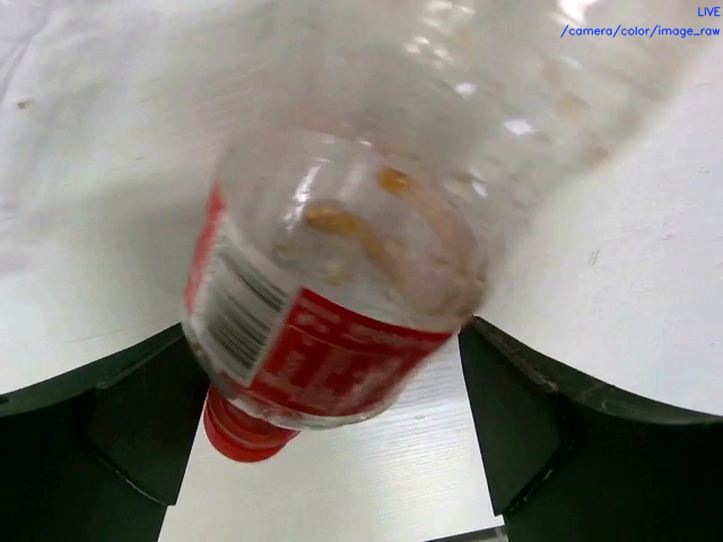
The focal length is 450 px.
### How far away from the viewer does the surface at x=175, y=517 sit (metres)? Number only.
0.229

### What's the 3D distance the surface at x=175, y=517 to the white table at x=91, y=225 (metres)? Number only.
0.174

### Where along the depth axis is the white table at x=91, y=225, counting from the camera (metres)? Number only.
0.126

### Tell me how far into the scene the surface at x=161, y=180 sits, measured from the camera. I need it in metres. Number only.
0.120

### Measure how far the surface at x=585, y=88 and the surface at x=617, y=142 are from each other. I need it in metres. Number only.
0.021

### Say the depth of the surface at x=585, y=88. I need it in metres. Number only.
0.115

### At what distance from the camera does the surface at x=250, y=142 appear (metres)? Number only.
0.116

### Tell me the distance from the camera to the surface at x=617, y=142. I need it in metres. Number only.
0.125

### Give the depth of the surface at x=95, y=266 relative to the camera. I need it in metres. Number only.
0.134

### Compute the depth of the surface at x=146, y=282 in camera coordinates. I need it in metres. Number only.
0.140

